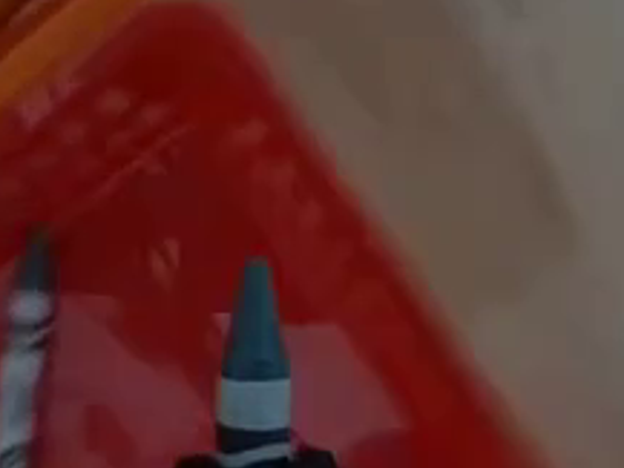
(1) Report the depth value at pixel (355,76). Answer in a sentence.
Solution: The camera is separated from pixel (355,76) by 6.8 inches.
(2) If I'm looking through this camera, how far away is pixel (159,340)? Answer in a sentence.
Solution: The image puts pixel (159,340) at a depth of 7.0 inches.
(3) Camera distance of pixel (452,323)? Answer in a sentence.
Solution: The camera depth at pixel (452,323) is 7.1 inches.
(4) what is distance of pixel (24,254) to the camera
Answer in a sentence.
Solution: The distance from the camera to pixel (24,254) is 6.7 inches.
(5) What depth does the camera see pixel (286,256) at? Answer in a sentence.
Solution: The camera depth at pixel (286,256) is 6.9 inches.
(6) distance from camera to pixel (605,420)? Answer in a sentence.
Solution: From where the picture was taken, pixel (605,420) is about 7.2 inches away.
